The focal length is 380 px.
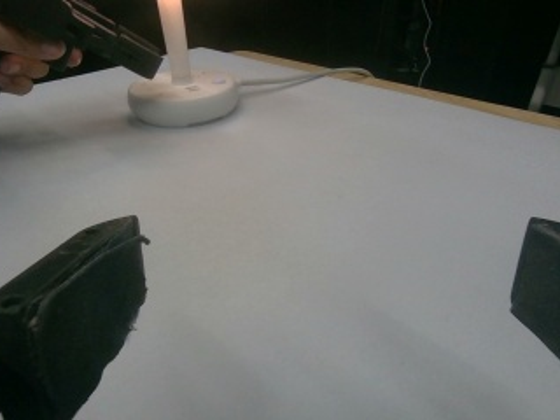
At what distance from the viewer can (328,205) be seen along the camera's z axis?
27.1 centimetres

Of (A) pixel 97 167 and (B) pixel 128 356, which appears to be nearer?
(B) pixel 128 356

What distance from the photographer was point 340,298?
201 mm

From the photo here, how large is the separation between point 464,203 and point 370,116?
17.3 cm

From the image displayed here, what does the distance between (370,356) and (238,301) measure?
0.07 meters

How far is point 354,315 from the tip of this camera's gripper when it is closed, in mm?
96

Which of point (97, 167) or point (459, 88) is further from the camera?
point (459, 88)

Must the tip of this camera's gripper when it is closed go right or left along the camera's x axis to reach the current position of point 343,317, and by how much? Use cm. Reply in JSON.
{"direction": "right", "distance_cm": 2.1}

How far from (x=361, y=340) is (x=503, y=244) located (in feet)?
0.40

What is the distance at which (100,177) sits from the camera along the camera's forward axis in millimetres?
310

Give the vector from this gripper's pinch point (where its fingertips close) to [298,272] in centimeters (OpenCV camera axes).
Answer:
(-0.1, 2.9, 10.6)

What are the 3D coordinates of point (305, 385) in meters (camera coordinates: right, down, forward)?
(0.011, 0.075, 0.162)

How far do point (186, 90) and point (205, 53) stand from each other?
30.4cm

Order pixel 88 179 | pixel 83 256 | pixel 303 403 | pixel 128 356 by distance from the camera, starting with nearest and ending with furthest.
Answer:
1. pixel 83 256
2. pixel 303 403
3. pixel 128 356
4. pixel 88 179

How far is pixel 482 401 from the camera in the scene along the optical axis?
0.15 metres

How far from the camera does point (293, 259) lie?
0.23 metres

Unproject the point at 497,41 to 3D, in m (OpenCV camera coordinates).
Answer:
(0.772, -0.599, 1.321)

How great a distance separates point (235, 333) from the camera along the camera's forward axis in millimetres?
184

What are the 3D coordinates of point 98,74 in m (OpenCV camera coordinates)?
(-0.264, -0.198, 0.557)

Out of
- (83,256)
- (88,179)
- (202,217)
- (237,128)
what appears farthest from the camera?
(237,128)

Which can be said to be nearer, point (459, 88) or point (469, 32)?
point (469, 32)

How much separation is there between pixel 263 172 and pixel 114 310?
240 mm

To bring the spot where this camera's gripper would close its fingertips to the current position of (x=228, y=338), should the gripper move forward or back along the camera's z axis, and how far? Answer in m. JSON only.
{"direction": "forward", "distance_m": 0.070}

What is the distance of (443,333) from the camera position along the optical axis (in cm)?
18.1

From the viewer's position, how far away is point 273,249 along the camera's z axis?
9.23 inches

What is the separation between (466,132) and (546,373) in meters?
0.27

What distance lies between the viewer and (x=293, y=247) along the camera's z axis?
0.771ft
